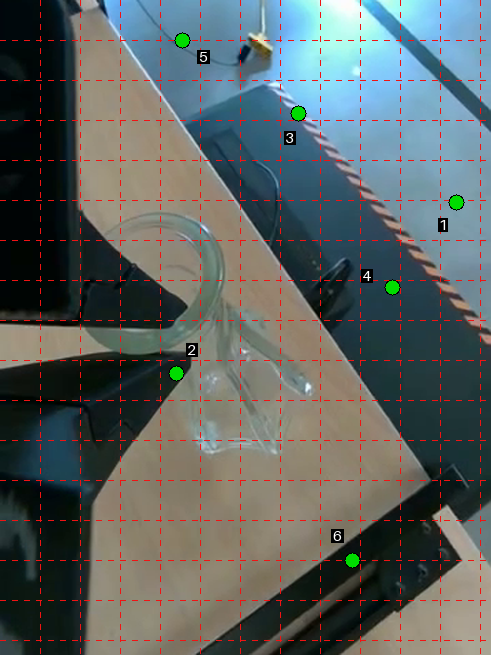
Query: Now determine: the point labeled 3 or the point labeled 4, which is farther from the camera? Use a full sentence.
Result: Given the point labeled 3 and the point labeled 4, the farther one from the lens is the point labeled 3.
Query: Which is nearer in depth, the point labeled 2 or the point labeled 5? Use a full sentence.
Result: Comparing the point labeled 2 with the point labeled 5, the nearer to the camera is the point labeled 2.
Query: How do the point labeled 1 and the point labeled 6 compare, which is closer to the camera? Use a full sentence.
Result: Of the point labeled 1 and the point labeled 6, the one in front from the camera's view is the point labeled 6.
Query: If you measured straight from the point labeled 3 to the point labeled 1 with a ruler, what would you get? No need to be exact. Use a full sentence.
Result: The estimated distance from the point labeled 1 to the point labeled 3 is 2 feet.
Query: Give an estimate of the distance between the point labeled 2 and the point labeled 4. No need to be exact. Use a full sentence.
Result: Measured in 3D, the distance from the point labeled 2 to the point labeled 4 is 4 feet.
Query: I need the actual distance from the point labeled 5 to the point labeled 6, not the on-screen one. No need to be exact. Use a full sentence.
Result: Taking depth into account, the point labeled 5 and the point labeled 6 are 6 feet apart.
